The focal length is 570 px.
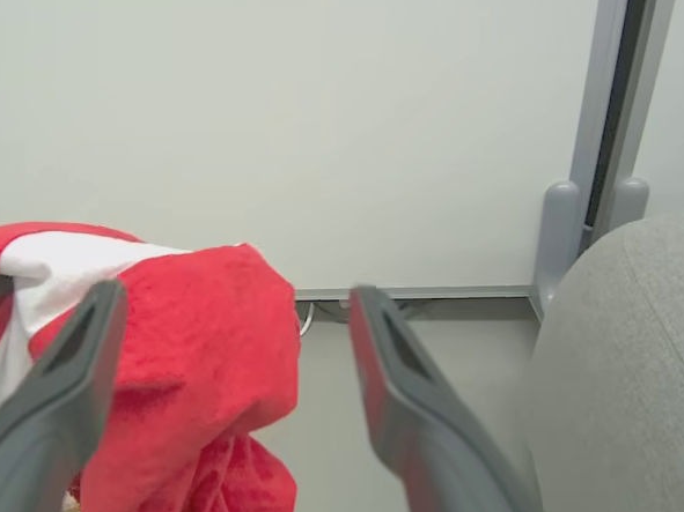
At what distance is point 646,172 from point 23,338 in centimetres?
77.2

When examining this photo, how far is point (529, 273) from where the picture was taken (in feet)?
2.789

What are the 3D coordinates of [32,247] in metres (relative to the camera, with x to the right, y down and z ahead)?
(-0.092, -0.003, 0.157)

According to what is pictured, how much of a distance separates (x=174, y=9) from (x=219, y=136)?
0.164 meters

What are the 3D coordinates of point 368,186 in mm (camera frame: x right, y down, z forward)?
(32, -93, 777)

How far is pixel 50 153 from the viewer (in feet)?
2.464

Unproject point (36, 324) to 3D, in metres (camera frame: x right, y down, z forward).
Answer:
(-0.092, 0.021, 0.158)

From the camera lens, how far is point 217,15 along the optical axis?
2.148ft

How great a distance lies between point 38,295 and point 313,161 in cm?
61.7

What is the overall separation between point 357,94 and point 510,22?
0.597ft

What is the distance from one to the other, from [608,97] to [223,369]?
679 millimetres

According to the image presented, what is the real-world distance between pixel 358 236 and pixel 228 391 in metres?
0.659

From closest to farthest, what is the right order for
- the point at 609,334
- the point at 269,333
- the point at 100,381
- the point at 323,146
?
the point at 100,381
the point at 269,333
the point at 609,334
the point at 323,146

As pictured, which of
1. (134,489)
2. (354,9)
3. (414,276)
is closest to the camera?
(134,489)

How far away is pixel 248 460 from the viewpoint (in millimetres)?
198

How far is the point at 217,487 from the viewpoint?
18.6 centimetres

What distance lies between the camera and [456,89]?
70.5 centimetres

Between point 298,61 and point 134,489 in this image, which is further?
point 298,61

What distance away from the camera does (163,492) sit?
0.170 metres

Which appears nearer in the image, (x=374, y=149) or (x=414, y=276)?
(x=374, y=149)

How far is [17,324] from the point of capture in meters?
0.162

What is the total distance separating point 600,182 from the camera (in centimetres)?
78.5

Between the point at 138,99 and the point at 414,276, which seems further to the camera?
the point at 414,276
